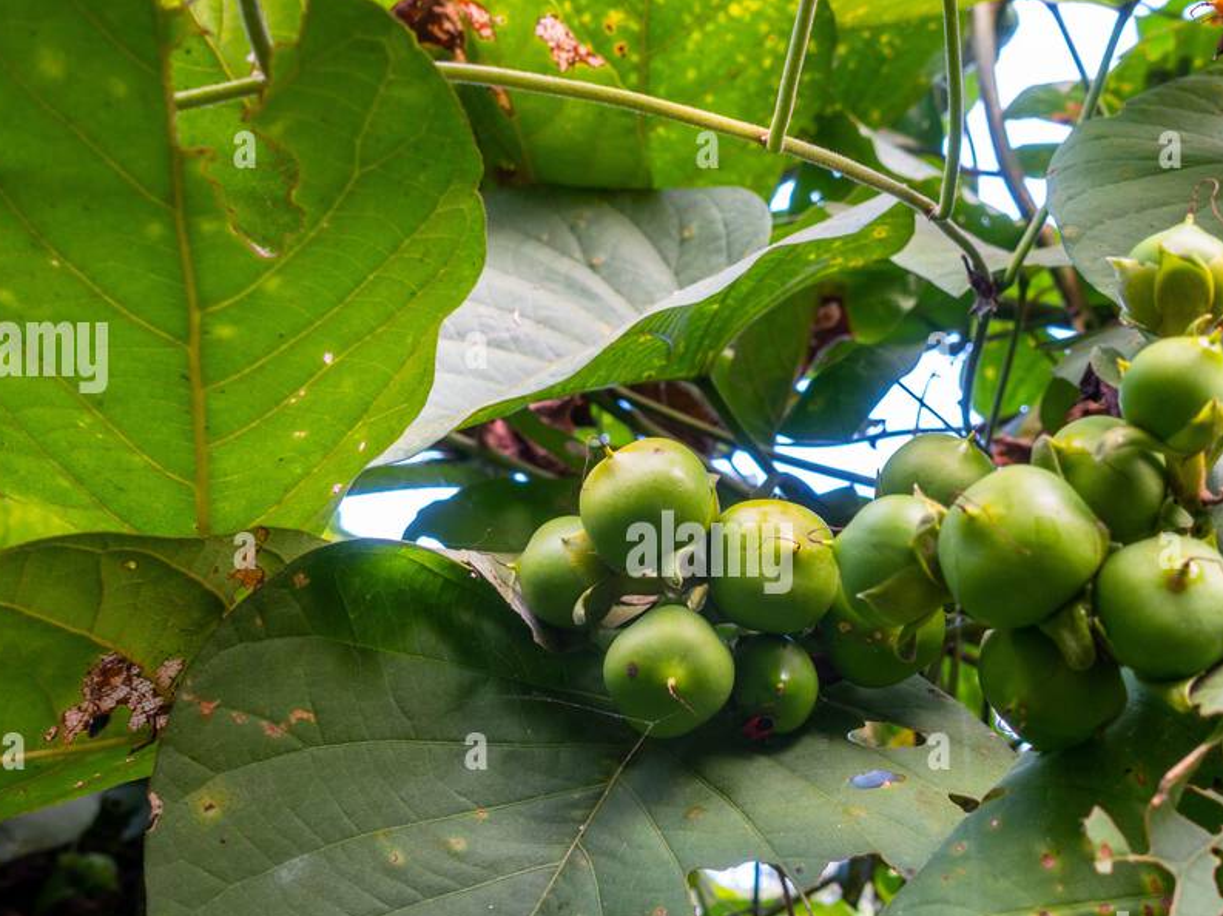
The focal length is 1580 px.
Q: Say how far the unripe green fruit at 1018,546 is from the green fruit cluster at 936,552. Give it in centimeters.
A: around 1.8 cm
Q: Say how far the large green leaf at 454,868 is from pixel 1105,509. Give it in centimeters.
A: around 10.1 cm
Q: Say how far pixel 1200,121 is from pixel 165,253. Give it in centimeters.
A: around 17.2 cm
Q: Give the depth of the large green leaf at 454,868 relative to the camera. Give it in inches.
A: around 8.7 in
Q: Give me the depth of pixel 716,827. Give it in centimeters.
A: around 22.8 cm
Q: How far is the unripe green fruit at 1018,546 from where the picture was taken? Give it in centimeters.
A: around 18.7 cm
